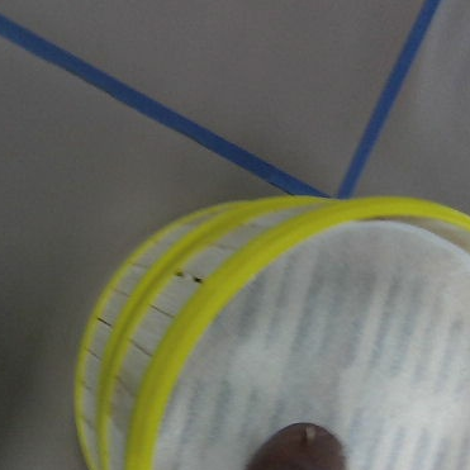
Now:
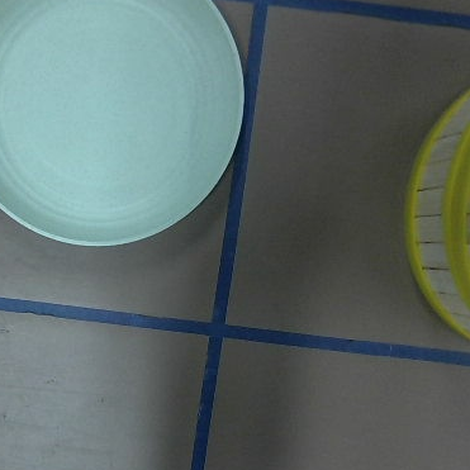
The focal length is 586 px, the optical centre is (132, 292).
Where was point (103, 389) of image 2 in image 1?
out of view
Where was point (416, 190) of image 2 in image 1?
[97, 318]
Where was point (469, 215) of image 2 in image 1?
[116, 380]
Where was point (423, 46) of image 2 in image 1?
[152, 146]
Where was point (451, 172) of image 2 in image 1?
[122, 314]
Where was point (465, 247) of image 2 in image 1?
[106, 418]
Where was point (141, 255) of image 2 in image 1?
out of view
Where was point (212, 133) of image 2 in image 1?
out of view
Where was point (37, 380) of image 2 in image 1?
out of view
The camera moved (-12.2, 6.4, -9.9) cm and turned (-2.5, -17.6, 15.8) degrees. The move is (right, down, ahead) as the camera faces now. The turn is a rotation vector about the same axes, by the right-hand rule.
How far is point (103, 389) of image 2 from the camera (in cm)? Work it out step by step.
In image 1: out of view, so can't triangulate
Estimated depth ~ 44.8 cm
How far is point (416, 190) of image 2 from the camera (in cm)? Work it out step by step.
In image 1: (97, 318)
Lens distortion: small
With the camera's turn undone = (97, 318) rotated by (2.5, 17.6, -15.8) degrees = (283, 276)
Disparity in x = 283 - 416 = -133 px
Pixels from centre = 283 - 132 = 151 px
Depth = (focal length * move right - pixels from centre * move ahead) / disparity = (586 * (-12.2) - 151 * (-9.9)) / (-133) = (-7149.2 - (-1494.9)) / (-133) = -5654.3 / (-133) = 42.5 cm
